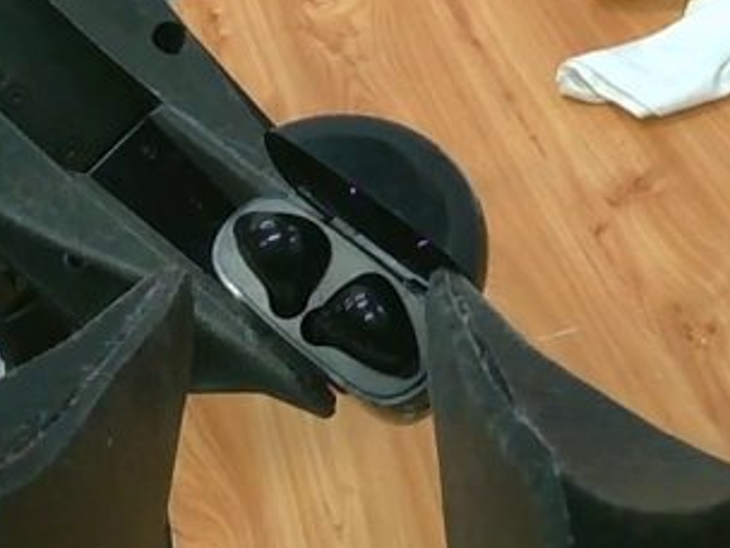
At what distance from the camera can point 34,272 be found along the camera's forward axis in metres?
0.216

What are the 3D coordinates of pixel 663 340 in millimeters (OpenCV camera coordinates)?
(144, 31, 458)

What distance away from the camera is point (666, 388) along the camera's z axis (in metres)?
0.446

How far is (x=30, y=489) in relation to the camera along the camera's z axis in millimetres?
75

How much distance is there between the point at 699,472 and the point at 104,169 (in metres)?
0.179

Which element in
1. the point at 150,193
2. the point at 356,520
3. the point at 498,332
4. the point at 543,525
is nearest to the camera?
the point at 543,525

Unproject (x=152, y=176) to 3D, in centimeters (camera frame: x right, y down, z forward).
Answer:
(-5.3, -2.4, 22.9)

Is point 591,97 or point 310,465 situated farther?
point 591,97

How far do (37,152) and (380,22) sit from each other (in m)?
0.466

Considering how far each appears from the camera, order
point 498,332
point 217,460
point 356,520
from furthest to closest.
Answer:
point 217,460, point 356,520, point 498,332

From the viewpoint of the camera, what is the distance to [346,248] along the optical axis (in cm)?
15.7

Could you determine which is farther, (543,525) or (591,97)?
(591,97)

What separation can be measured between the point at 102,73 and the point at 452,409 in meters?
0.139

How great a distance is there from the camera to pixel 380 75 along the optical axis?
60.5 centimetres

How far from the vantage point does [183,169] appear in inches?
9.11

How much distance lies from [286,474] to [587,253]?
191 millimetres

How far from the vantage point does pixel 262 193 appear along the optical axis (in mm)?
190

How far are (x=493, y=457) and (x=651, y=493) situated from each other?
2.7 centimetres

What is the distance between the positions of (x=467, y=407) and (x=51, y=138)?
0.486ft

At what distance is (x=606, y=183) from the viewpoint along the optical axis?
1.688 feet

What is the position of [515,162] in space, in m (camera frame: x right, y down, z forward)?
(0.087, -0.065, 0.539)

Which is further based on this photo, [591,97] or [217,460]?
[591,97]

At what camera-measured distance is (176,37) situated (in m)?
0.208
